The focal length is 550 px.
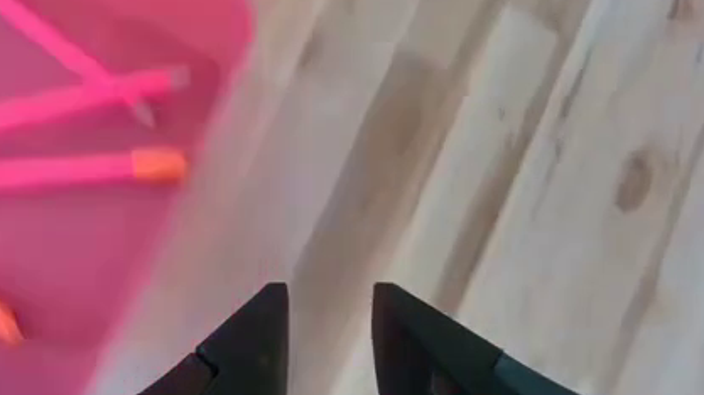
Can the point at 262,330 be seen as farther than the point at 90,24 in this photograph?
No

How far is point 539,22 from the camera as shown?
0.311m

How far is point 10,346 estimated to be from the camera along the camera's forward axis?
0.787 feet

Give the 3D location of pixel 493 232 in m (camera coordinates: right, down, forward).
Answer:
(0.073, 0.019, 0.298)

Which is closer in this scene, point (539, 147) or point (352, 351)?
point (352, 351)

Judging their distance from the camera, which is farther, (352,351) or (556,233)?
(556,233)

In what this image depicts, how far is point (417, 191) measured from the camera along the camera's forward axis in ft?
0.951

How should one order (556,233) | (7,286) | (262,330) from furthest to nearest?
(556,233), (7,286), (262,330)

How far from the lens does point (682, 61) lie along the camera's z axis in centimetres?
32.8

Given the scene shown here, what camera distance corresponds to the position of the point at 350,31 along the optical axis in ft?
0.943

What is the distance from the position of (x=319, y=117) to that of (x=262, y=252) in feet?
0.245

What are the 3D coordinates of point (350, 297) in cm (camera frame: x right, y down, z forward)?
(-0.2, 5.1, 27.8)

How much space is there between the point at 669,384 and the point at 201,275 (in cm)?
26.0

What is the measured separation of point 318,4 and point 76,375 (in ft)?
0.724

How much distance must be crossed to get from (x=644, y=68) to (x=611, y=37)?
0.025 m

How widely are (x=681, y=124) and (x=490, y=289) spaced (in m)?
0.144

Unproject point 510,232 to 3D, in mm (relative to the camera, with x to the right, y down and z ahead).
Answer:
(82, 19, 300)

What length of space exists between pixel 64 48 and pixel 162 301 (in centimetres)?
13.2

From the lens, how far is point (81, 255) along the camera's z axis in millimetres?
250

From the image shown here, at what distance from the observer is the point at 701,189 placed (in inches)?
12.83

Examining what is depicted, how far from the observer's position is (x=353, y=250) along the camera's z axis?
0.280 m

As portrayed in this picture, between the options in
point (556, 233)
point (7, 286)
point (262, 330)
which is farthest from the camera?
point (556, 233)

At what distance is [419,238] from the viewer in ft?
0.947
